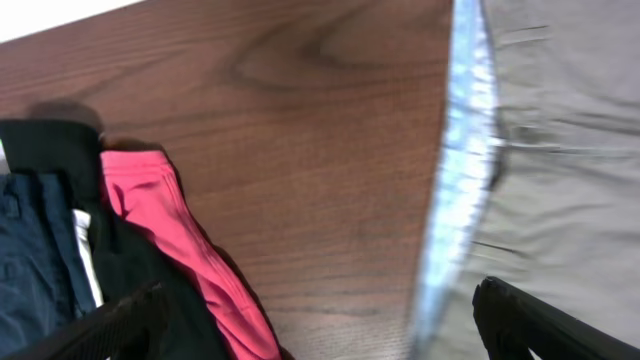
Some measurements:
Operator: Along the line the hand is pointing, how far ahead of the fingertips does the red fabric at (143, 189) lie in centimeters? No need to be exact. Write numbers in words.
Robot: Twenty centimetres.
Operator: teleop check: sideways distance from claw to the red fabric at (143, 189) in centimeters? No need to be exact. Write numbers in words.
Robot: Left by seventeen centimetres.
